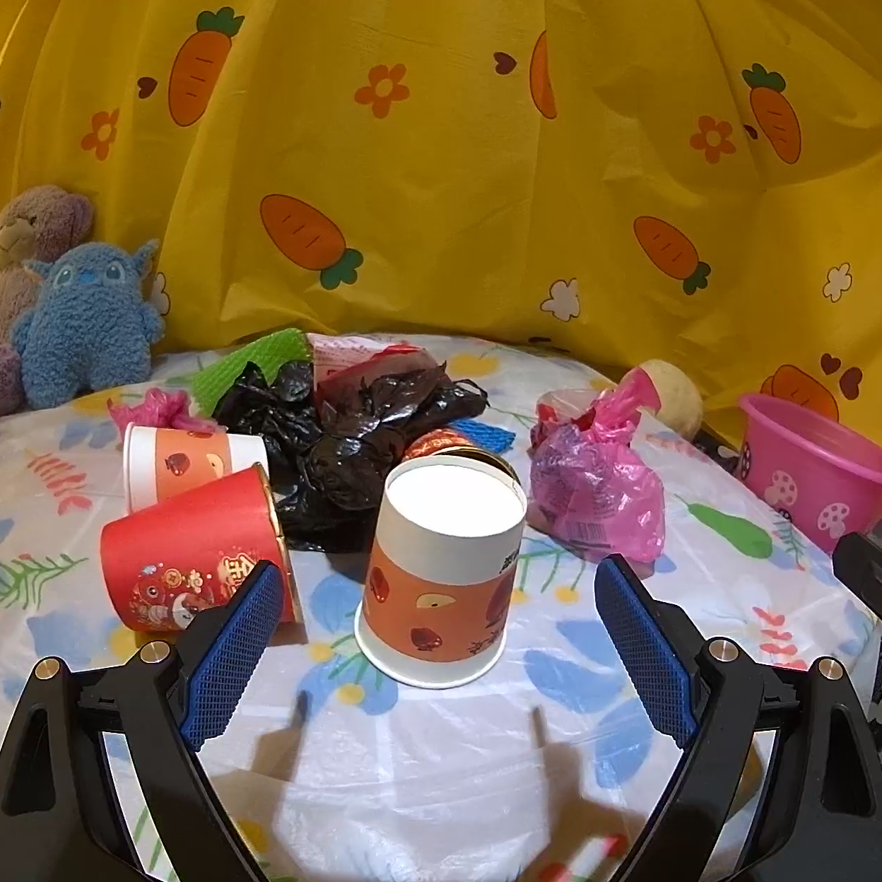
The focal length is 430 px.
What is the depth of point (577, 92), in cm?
43.9
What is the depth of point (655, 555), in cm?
22.9
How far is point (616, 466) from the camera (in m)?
0.25
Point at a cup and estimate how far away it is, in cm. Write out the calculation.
Pixel: (431, 620)
Edges: (370, 559), (513, 583)
Apparent size = sqrt((513 - 370)^2 + (583 - 559)^2) = 145 px
Actual size ≈ 5.5 cm
Distance = focal length * actual size / apparent size = 430 * 5.5 / 145 = 16.3 cm
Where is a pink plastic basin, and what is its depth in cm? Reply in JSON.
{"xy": [804, 448], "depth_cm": 27.4}
